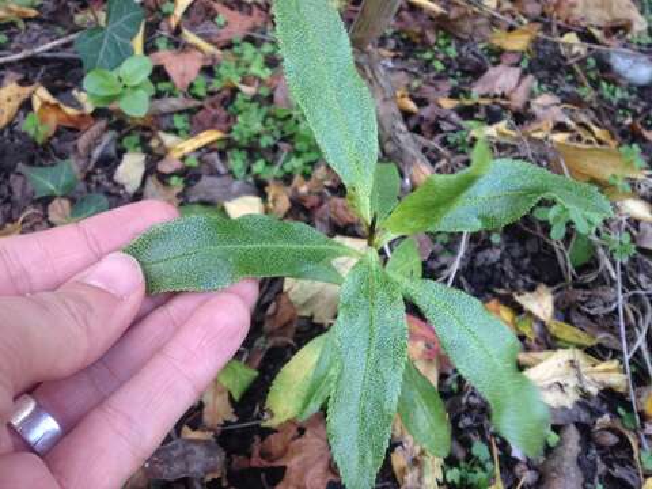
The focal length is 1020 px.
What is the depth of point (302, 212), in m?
0.505
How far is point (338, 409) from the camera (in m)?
0.362
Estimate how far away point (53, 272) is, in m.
0.412
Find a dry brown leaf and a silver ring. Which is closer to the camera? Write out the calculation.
Dry brown leaf: pixel (573, 376), depth ≈ 46.0 cm
Silver ring: pixel (34, 424), depth ≈ 38.0 cm
Compare the depths: 38.0 < 46.0
Answer: silver ring
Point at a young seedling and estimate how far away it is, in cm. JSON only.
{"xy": [122, 86], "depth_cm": 49.8}
